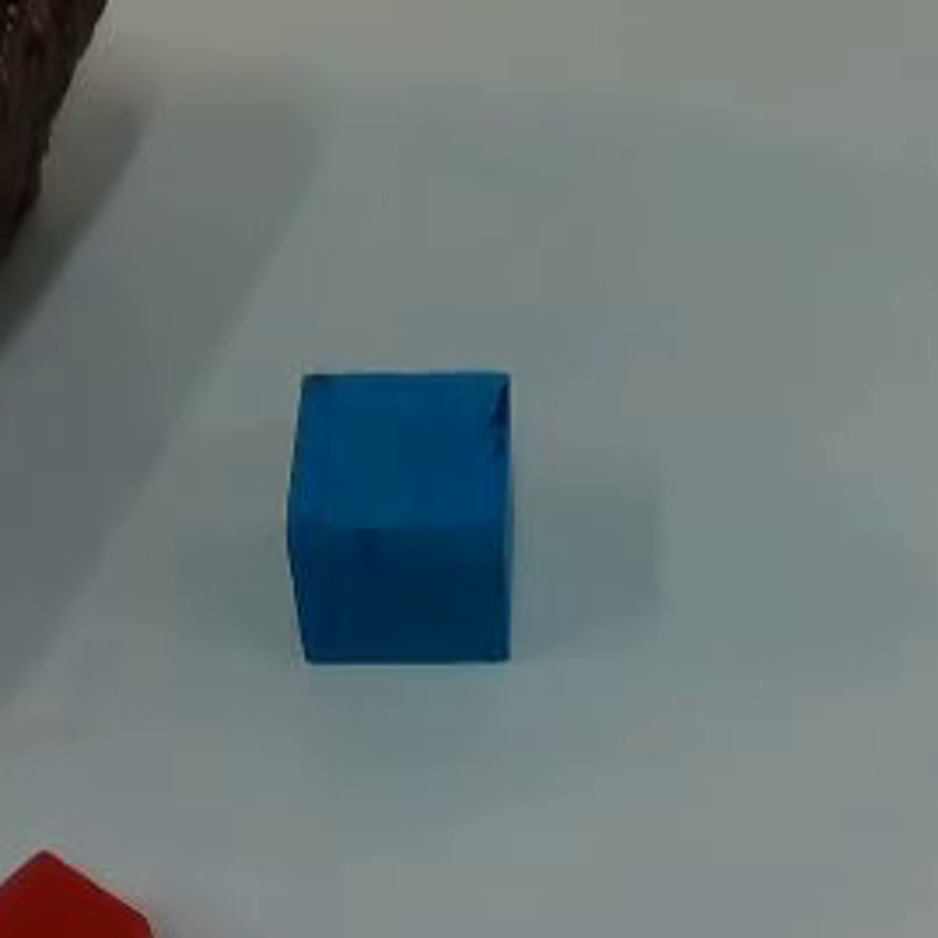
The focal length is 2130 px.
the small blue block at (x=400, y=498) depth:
0.47 meters
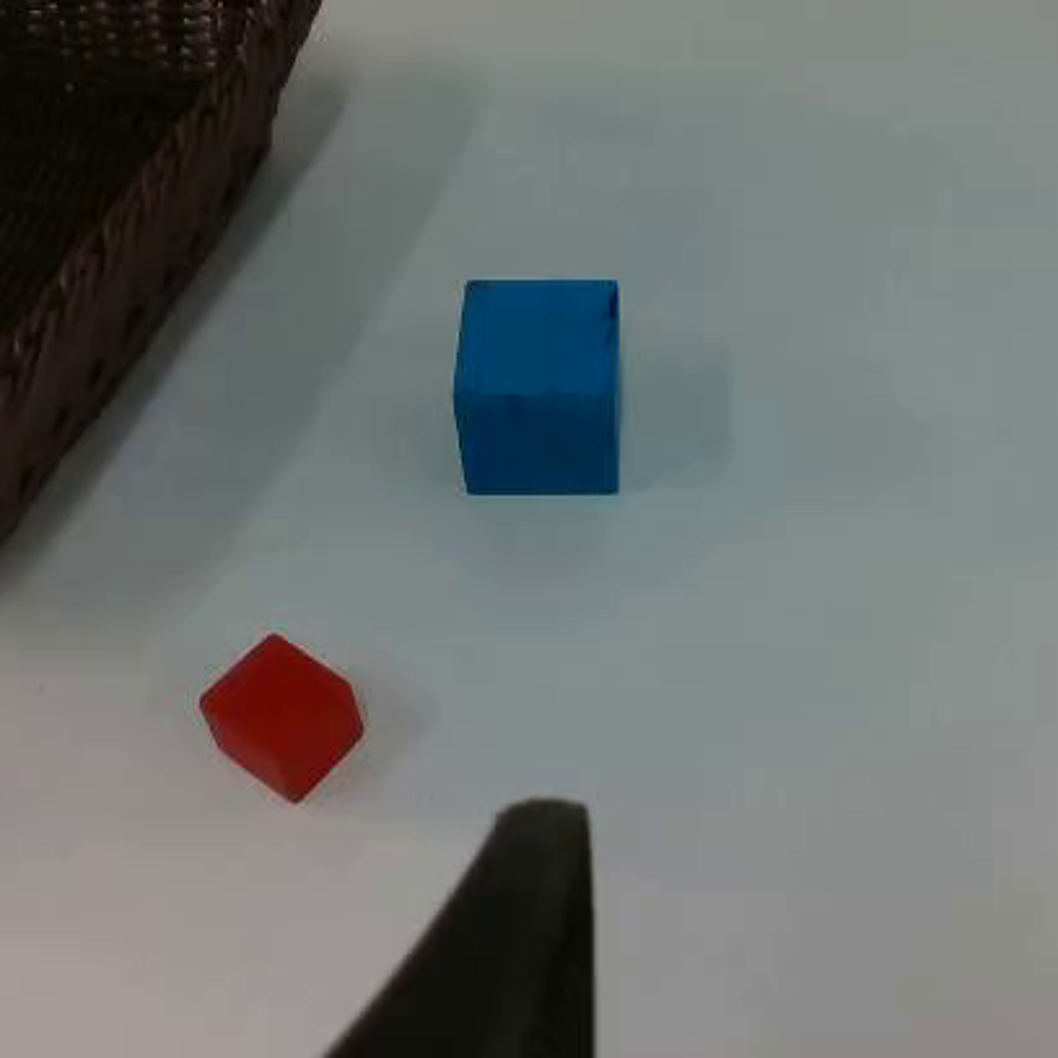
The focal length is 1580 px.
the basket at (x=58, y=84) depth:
0.63 meters
